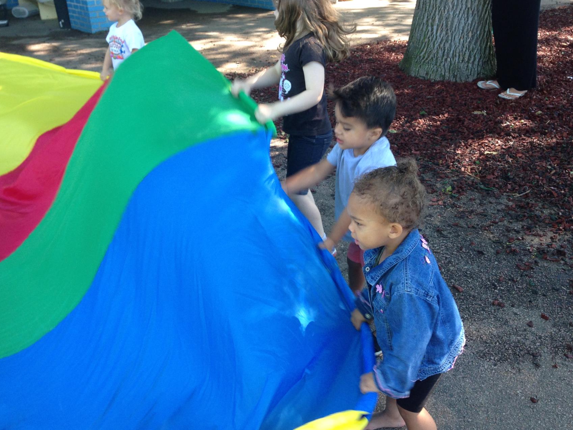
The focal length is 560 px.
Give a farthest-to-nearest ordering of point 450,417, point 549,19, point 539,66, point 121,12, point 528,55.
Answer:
point 549,19 > point 539,66 > point 528,55 > point 121,12 > point 450,417

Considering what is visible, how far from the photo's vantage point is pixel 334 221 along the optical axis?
13.0ft

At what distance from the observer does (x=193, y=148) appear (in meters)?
2.64

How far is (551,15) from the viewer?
9957mm

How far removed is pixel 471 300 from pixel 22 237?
258 cm

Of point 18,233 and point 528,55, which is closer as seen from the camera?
point 18,233

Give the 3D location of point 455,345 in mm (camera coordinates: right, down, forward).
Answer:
(614, 475, 2055)

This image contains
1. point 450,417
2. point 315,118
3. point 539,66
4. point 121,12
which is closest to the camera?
point 450,417

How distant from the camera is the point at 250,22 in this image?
10.8 meters

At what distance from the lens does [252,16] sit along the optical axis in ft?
37.2

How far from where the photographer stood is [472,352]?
2.86 metres

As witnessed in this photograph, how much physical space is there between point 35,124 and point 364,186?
321cm

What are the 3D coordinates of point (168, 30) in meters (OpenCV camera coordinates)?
(-2.13, -3.33, 10.15)

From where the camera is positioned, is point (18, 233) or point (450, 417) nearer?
point (450, 417)

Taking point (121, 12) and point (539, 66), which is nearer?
point (121, 12)

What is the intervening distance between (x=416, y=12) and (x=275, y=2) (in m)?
4.29

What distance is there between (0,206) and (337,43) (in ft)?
7.65

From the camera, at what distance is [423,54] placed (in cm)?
683

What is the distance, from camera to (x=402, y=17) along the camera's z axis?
10.6 m

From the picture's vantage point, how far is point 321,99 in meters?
3.24

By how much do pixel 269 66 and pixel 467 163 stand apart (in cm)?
372

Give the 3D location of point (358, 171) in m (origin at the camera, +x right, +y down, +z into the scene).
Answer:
(0.33, -0.20, 2.60)

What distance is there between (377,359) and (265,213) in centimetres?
87
